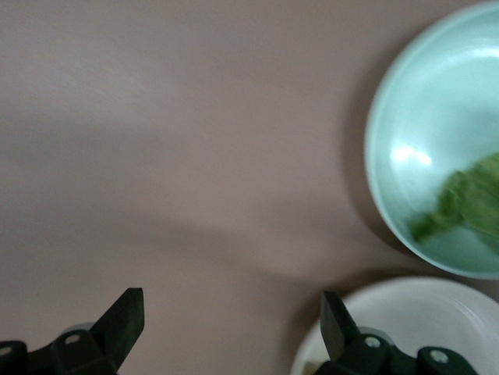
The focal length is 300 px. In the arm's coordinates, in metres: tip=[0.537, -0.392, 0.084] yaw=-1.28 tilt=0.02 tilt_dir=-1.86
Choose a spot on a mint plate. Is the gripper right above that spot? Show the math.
Mint plate: at (437, 109)
Going straight down, the gripper lands at: (237, 256)
Offset right in the image ≈ 0.161 m
Offset up in the image ≈ 0.115 m
Image right, in the arm's axes = (cos(yaw), sin(yaw)) = (cos(-1.28), sin(-1.28)) = (0.287, -0.958)
Image up, in the arm's axes = (-sin(yaw), cos(yaw)) = (0.958, 0.287)
Move = offset right × image right + offset up × image up = 0.161 × (0.287, -0.958) + 0.115 × (0.958, 0.287) = (0.156, -0.121) m
Target = tip + move = (0.537, -0.392) + (0.156, -0.121) = (0.693, -0.513) m
Length of the move = √(0.156² + (-0.121)²) = 0.197 m
Lined up (within 0.02 m)? 0.197 ≥ 0.02, so no
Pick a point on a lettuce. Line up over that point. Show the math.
Lettuce: at (468, 206)
Going straight down, the gripper lands at: (237, 256)
Offset right in the image ≈ 0.189 m
Offset up in the image ≈ 0.037 m
Image right, in the arm's axes = (cos(yaw), sin(yaw)) = (cos(-1.28), sin(-1.28)) = (0.287, -0.958)
Image up, in the arm's axes = (-sin(yaw), cos(yaw)) = (0.958, 0.287)
Move = offset right × image right + offset up × image up = 0.189 × (0.287, -0.958) + 0.037 × (0.958, 0.287) = (0.090, -0.170) m
Target = tip + move = (0.537, -0.392) + (0.090, -0.170) = (0.627, -0.562) m
Length of the move = √(0.090² + (-0.170)²) = 0.192 m
Lined up to begin with (within 0.02 m)? 0.192 ≥ 0.02, so no
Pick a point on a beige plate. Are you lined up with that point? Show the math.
Beige plate: at (421, 329)
Going straight down, the gripper lands at: (237, 256)
Offset right in the image ≈ 0.154 m
Offset up in the image ≈ -0.067 m
Image right, in the arm's axes = (cos(yaw), sin(yaw)) = (cos(-1.28), sin(-1.28)) = (0.287, -0.958)
Image up, in the arm's axes = (-sin(yaw), cos(yaw)) = (0.958, 0.287)
Move = offset right × image right + offset up × image up = 0.154 × (0.287, -0.958) + (-0.067) × (0.958, 0.287) = (-0.020, -0.167) m
Target = tip + move = (0.537, -0.392) + (-0.020, -0.167) = (0.517, -0.559) m
Length of the move = √((-0.020)² + (-0.167)²) = 0.168 m
Lined up (within 0.02 m)? 0.168 ≥ 0.02, so no
